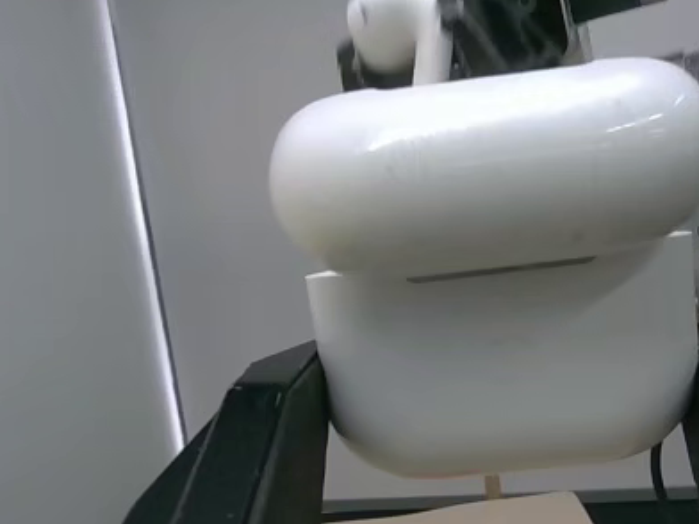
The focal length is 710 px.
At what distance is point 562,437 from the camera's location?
8.5cm

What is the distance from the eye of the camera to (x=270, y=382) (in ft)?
0.284

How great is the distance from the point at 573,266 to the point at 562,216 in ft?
0.041

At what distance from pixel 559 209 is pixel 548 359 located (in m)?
0.022

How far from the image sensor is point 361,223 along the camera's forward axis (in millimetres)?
76

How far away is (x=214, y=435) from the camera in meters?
0.075

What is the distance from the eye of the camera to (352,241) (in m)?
0.078

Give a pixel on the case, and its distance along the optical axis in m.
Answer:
(500,253), 0.076 m

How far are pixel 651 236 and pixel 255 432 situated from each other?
48 mm

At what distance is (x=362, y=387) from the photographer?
0.295ft

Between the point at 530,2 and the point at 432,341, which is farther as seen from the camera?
the point at 530,2

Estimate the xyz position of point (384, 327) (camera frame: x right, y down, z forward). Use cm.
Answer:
(0.4, 0.8, 8.8)

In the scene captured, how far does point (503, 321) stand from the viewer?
85mm

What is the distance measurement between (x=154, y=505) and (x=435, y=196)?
0.133 ft

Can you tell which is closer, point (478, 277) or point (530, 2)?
point (478, 277)

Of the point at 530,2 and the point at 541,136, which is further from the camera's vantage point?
the point at 530,2

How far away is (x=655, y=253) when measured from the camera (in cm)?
8.1

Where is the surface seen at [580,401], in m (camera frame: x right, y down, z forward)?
(0.029, 0.018, 0.085)
